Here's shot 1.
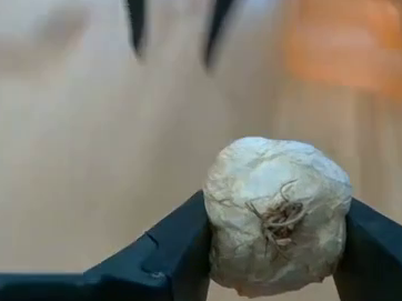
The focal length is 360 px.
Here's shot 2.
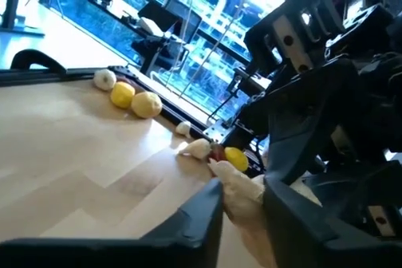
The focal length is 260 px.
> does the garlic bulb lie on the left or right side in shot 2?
left
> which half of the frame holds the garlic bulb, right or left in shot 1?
right
